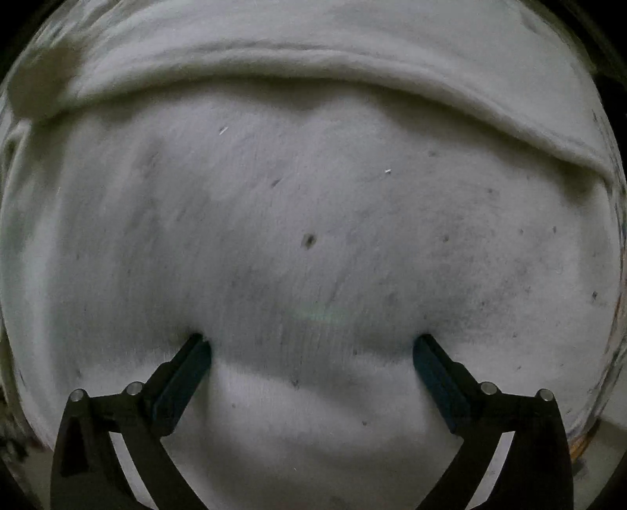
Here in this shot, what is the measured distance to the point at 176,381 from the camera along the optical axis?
0.220 ft

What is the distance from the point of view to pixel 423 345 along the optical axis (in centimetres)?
8.4

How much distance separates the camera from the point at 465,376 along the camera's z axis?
0.198 ft

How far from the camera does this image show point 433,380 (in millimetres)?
73

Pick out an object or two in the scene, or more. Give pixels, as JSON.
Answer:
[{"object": "white fuzzy knitted garment", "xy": [314, 220]}]
